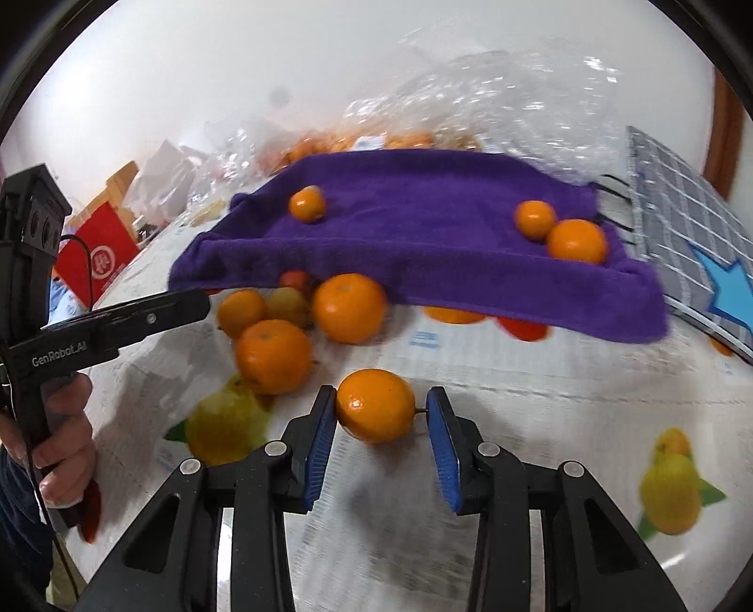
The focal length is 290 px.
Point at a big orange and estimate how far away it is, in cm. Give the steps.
Location: (348, 307)
Edge pixels: (314, 297), (383, 319)
Size in the image = √((383 - 314)² + (319 - 297)²) = 72 px
Actual size ≈ 4.0 cm
Depth = focal length × actual size / size in the image = 290 × 4.0 / 72 = 16.1 cm
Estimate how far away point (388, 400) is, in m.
0.104
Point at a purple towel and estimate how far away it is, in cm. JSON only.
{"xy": [422, 221], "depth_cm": 23.3}
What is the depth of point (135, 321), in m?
0.102
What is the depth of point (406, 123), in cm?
36.2
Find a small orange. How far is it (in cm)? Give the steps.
Location: (375, 400)
Edge pixels: (375, 369), (375, 443)
Size in the image = 443 - 369 = 74 px
Actual size ≈ 2.9 cm
Depth = focal length × actual size / size in the image = 290 × 2.9 / 74 = 11.4 cm
